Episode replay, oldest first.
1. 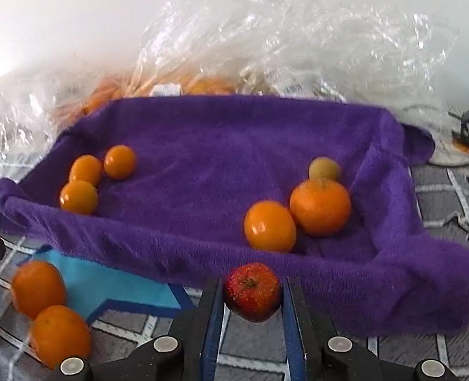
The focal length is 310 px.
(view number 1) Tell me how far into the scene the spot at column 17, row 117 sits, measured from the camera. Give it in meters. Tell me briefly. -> The camera is 0.376 m from the spot at column 17, row 117.
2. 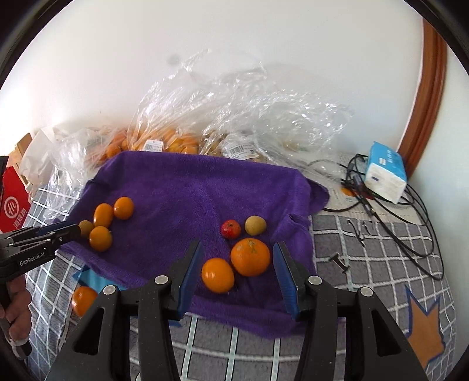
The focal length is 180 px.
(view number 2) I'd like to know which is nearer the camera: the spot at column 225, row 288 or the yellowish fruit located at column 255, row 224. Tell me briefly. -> That's the spot at column 225, row 288.
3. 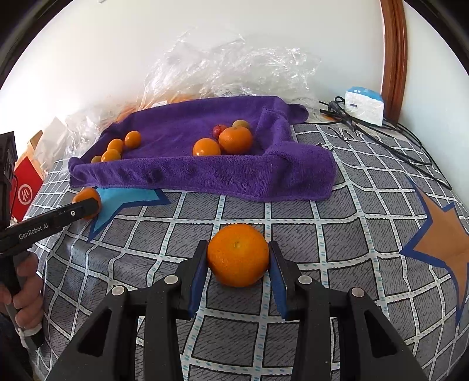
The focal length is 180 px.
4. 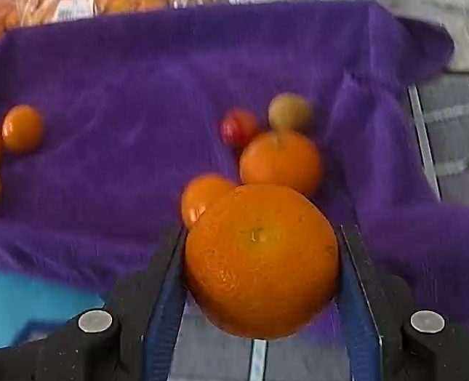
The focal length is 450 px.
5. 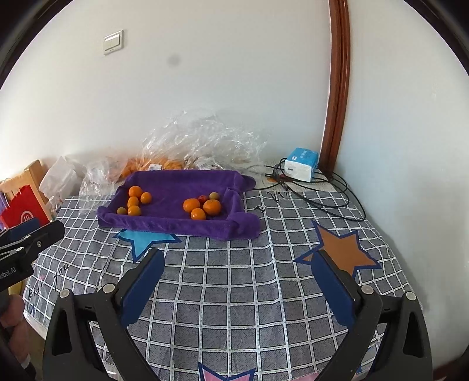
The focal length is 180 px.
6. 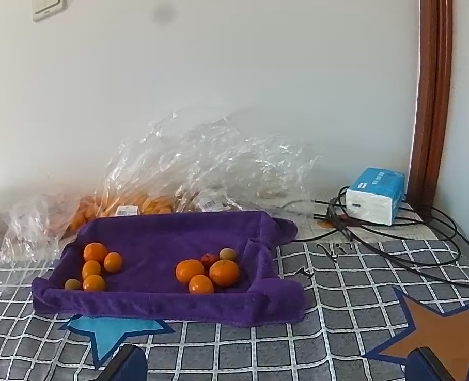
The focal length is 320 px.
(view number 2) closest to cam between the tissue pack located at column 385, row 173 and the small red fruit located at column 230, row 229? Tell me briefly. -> Looks like the small red fruit.
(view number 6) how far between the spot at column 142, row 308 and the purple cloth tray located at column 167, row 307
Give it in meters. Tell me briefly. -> I get 0.035 m.
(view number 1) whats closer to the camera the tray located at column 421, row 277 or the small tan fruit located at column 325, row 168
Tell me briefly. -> That would be the tray.
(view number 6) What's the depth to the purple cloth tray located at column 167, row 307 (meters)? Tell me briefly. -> I'd estimate 0.370 m.
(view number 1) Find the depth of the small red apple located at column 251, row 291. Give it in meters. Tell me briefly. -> I'd say 0.109 m.
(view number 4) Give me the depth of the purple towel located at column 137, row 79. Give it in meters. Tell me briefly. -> About 0.325 m from the camera.
